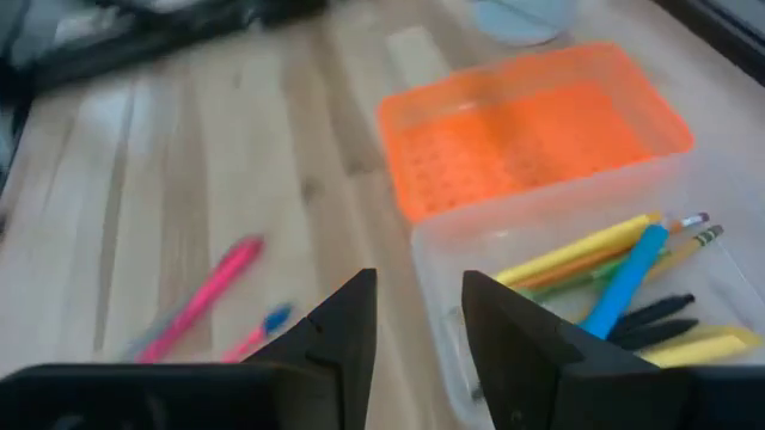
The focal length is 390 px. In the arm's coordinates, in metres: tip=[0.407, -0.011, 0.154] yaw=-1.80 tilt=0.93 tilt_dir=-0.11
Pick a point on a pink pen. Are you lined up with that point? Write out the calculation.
Pink pen: pixel (245, 251)
Going straight down, the gripper lands at: (440, 385)
Gap right in the picture ≈ -0.151 m
Gap up in the picture ≈ 0.105 m
Picture right, in the arm's axes = (cos(yaw), sin(yaw)) = (cos(-1.80), sin(-1.80)) = (-0.227, -0.974)
Picture up, in the arm's axes = (-sin(yaw), cos(yaw)) = (0.974, -0.227)
Move = gap right × picture right + gap up × picture up = -0.151 × (-0.227, -0.974) + 0.105 × (0.974, -0.227) = (0.137, 0.123) m
Target = tip + move = (0.407, -0.011) + (0.137, 0.123) = (0.544, 0.112) m
Length of the move = √(0.137² + 0.123²) = 0.184 m
Lined up (within 0.02 m)? 0.184 ≥ 0.02, so no
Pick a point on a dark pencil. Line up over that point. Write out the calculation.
Dark pencil: pixel (652, 335)
Going straight down, the gripper lands at: (440, 385)
Gap right in the picture ≈ 0.130 m
Gap up in the picture ≈ 0.024 m
Picture right, in the arm's axes = (cos(yaw), sin(yaw)) = (cos(-1.80), sin(-1.80)) = (-0.227, -0.974)
Picture up, in the arm's axes = (-sin(yaw), cos(yaw)) = (0.974, -0.227)
Move = gap right × picture right + gap up × picture up = 0.130 × (-0.227, -0.974) + 0.024 × (0.974, -0.227) = (-0.006, -0.132) m
Target = tip + move = (0.407, -0.011) + (-0.006, -0.132) = (0.401, -0.143) m
Length of the move = √((-0.006)² + (-0.132)²) = 0.132 m
Already lined up (within 0.02 m)? 0.132 ≥ 0.02, so no
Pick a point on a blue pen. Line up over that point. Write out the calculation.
Blue pen: pixel (612, 305)
Going straight down, the gripper lands at: (440, 385)
Gap right in the picture ≈ 0.105 m
Gap up in the picture ≈ 0.038 m
Picture right, in the arm's axes = (cos(yaw), sin(yaw)) = (cos(-1.80), sin(-1.80)) = (-0.227, -0.974)
Picture up, in the arm's axes = (-sin(yaw), cos(yaw)) = (0.974, -0.227)
Move = gap right × picture right + gap up × picture up = 0.105 × (-0.227, -0.974) + 0.038 × (0.974, -0.227) = (0.013, -0.111) m
Target = tip + move = (0.407, -0.011) + (0.013, -0.111) = (0.420, -0.122) m
Length of the move = √(0.013² + (-0.111)²) = 0.112 m
Already lined up (within 0.02 m)? 0.112 ≥ 0.02, so no
